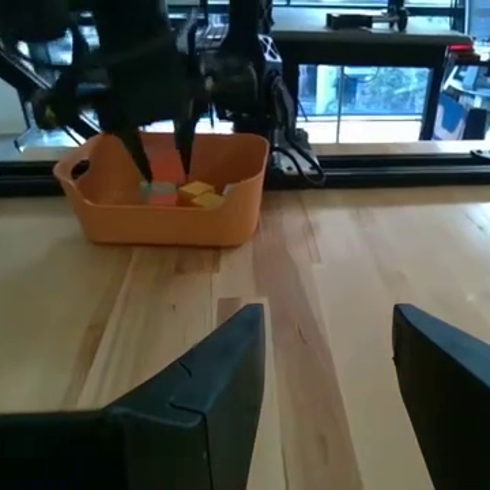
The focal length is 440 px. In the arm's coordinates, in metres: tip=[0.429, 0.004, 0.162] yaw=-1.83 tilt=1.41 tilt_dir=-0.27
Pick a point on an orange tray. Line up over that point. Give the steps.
Orange tray: pixel (119, 219)
Where the gripper would land: below the picture
Error right in the picture ≈ -0.176 m
Error up in the picture ≈ 0.300 m
Picture right, in the arm's axes = (cos(yaw), sin(yaw)) = (cos(-1.83), sin(-1.83)) = (-0.256, -0.967)
Picture up, in the arm's axes = (-sin(yaw), cos(yaw)) = (0.967, -0.256)
Move = error right × picture right + error up × picture up = -0.176 × (-0.256, -0.967) + 0.300 × (0.967, -0.256) = (0.335, 0.093) m
Target = tip + move = (0.429, 0.004) + (0.335, 0.093) = (0.764, 0.097) m
Length of the move = √(0.335² + 0.093²) = 0.348 m
Lined up before moving (within 0.02 m)? 0.348 ≥ 0.02, so no
